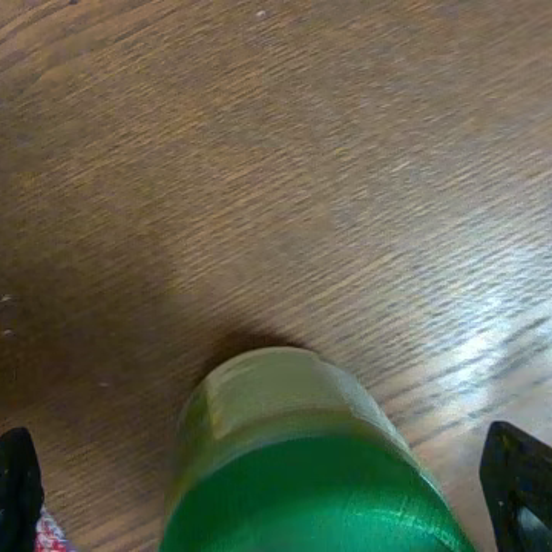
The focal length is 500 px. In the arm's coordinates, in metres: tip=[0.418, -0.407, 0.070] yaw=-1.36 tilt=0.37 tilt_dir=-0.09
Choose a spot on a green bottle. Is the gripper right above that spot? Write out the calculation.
Green bottle: pixel (301, 477)
Spot straight below the gripper: (258, 453)
Gap right in the image ≈ 0.006 m
Gap up in the image ≈ 0.001 m
Image right, in the arm's axes = (cos(yaw), sin(yaw)) = (cos(-1.36), sin(-1.36)) = (0.209, -0.978)
Image up, in the arm's axes = (-sin(yaw), cos(yaw)) = (0.978, 0.209)
Move = gap right × image right + gap up × image up = 0.006 × (0.209, -0.978) + 0.001 × (0.978, 0.209) = (0.002, -0.006) m
Goal = tip + move = (0.418, -0.407) + (0.002, -0.006) = (0.420, -0.413) m
Length of the move = √(0.002² + (-0.006)²) = 0.006 m
Lined up (within 0.02 m)? 0.006 < 0.02, so yes
